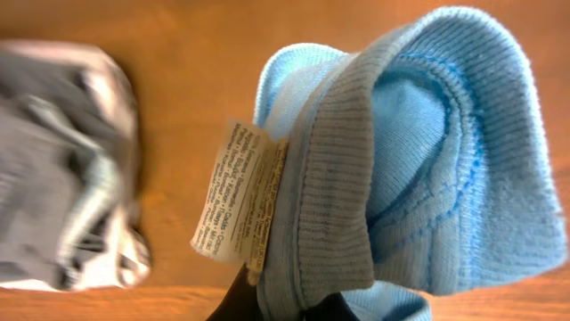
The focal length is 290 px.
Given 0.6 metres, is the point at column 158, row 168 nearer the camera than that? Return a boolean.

True

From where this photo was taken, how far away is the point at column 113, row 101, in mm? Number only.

338

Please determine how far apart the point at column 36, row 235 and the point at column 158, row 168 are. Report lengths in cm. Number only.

14.5

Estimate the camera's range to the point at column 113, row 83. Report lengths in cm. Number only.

33.6

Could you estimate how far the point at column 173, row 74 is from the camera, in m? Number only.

0.389

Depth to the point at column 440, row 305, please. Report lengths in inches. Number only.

12.6

